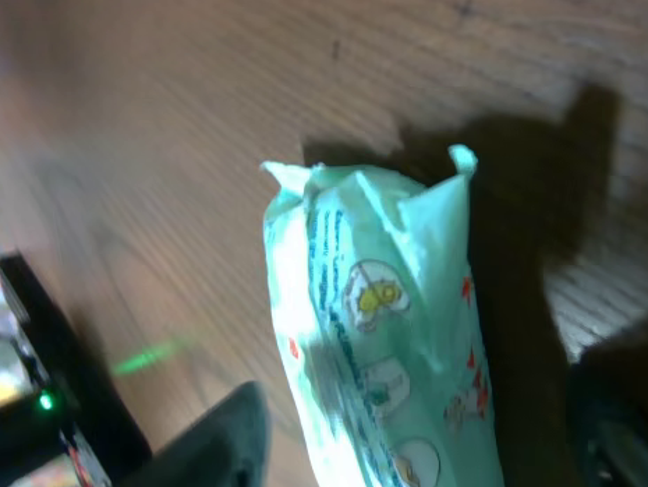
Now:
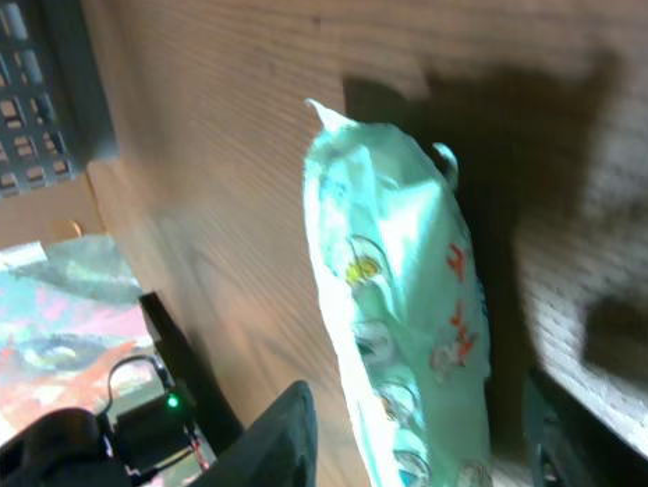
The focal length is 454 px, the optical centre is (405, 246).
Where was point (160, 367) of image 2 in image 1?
[27, 353]
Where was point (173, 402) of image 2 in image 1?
[47, 403]
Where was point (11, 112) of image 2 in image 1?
out of view
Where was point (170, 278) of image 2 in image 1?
[49, 240]
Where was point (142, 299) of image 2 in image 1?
[1, 261]
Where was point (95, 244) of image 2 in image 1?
out of view
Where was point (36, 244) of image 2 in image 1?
out of view
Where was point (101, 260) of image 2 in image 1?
out of view
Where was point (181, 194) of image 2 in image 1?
[95, 153]
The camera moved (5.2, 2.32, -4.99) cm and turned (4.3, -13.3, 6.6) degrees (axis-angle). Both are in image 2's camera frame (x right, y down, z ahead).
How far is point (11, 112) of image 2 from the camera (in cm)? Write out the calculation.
Same point in image 1: out of view, so can't triangulate
Depth by eye ≈ 39.9 cm
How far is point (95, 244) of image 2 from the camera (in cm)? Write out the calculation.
Same point in image 1: out of view, so can't triangulate
Depth by eye ≈ 88.5 cm
